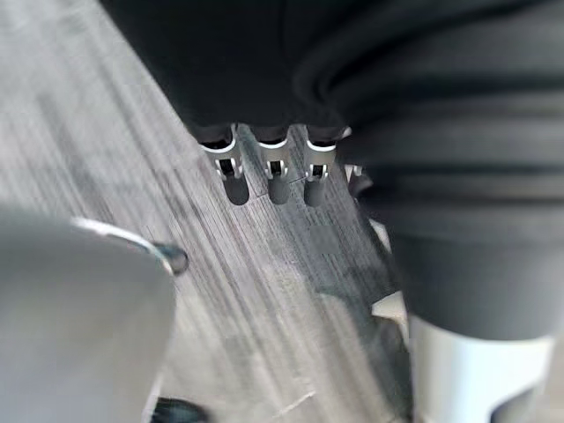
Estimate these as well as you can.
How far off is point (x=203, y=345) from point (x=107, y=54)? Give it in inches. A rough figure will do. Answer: 21 in
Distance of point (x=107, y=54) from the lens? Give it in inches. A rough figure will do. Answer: 17 in
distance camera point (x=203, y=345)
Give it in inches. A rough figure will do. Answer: 20 in
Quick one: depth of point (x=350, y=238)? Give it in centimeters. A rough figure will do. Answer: 57 cm
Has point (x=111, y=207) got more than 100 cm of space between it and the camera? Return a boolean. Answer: false
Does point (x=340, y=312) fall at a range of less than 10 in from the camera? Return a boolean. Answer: false
